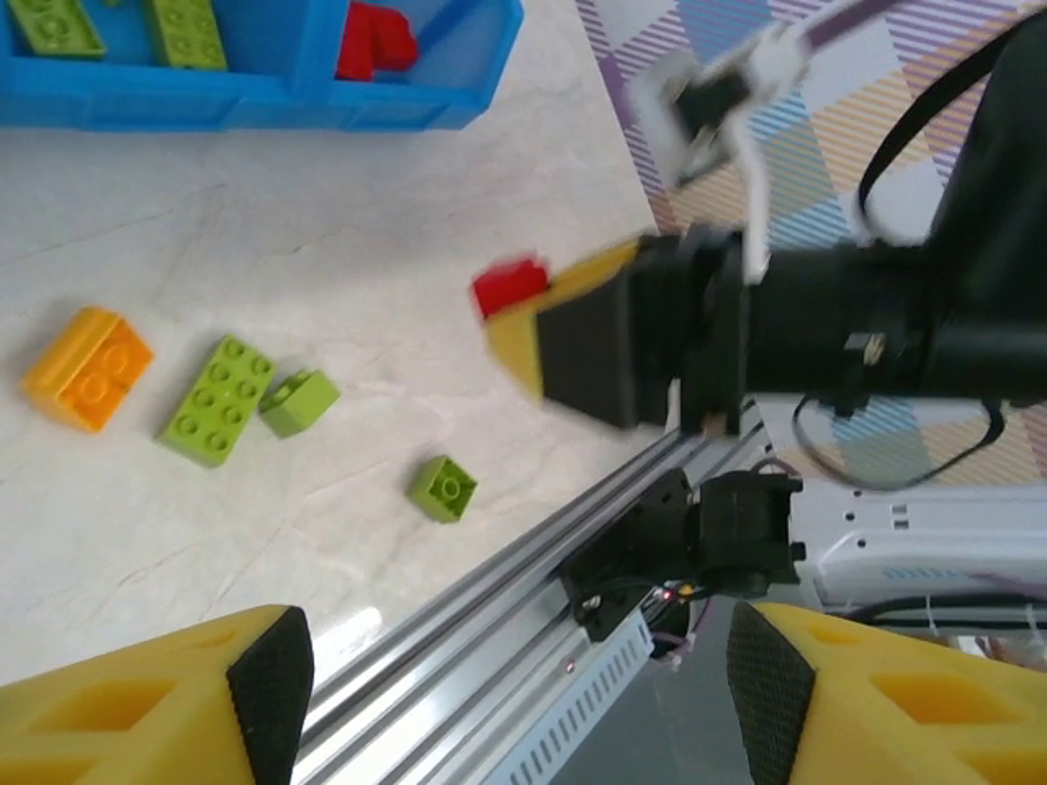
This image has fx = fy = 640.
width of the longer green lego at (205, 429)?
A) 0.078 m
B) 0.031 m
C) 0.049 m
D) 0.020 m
B
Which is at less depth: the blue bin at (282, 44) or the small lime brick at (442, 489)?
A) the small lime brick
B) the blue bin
B
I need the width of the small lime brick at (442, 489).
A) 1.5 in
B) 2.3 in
A
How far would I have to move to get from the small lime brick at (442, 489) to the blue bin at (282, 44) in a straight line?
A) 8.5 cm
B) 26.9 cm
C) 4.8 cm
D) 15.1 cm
B
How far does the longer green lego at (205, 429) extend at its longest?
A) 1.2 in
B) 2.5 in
B
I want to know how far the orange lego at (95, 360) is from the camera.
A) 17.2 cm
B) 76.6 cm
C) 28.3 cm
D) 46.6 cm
C
